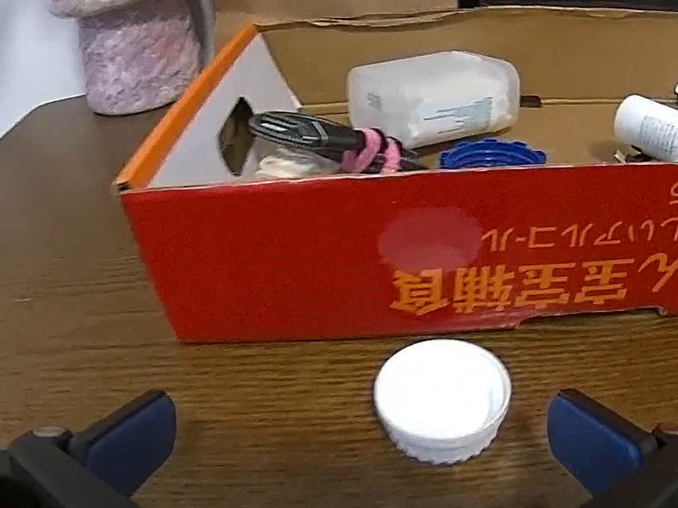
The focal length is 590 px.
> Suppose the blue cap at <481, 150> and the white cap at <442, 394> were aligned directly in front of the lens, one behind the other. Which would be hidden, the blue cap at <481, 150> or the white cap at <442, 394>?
The blue cap.
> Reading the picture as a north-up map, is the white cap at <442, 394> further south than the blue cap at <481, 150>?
Yes.
